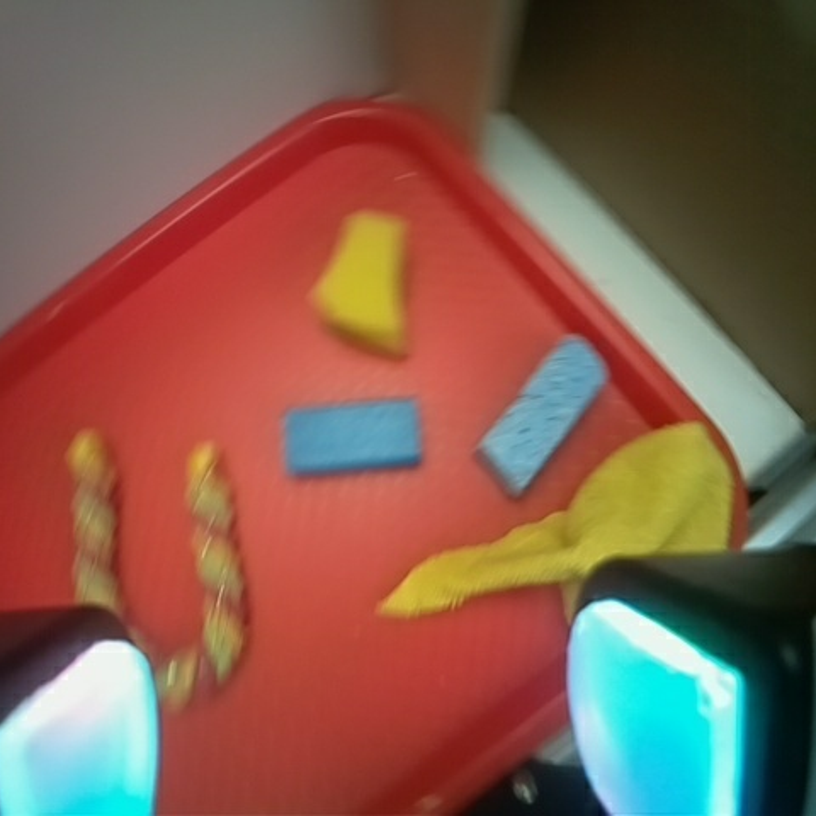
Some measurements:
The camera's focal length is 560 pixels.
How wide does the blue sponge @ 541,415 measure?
Approx. 3.0 centimetres
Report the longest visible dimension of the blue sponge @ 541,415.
Approx. 7.7 centimetres
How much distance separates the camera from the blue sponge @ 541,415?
Approx. 26.4 centimetres
